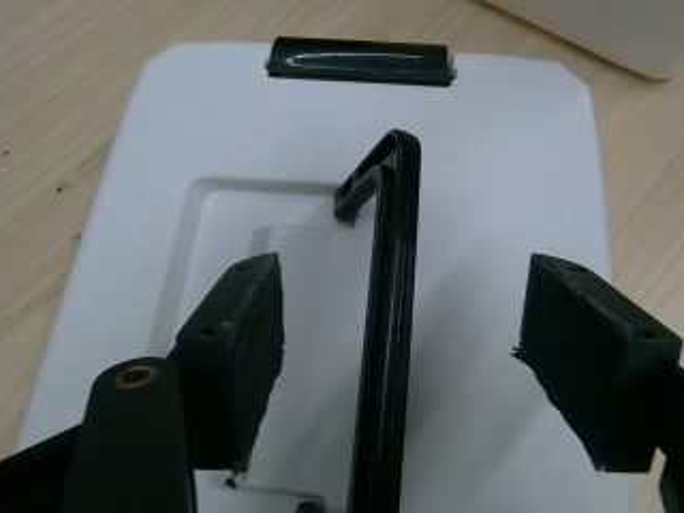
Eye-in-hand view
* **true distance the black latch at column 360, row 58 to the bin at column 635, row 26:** 11 centimetres
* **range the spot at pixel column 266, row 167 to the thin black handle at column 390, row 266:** 8 centimetres
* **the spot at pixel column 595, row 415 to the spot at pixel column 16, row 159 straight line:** 24 centimetres
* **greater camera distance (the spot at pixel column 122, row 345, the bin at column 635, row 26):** the bin at column 635, row 26
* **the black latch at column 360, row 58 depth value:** 17 centimetres
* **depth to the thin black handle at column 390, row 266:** 10 centimetres
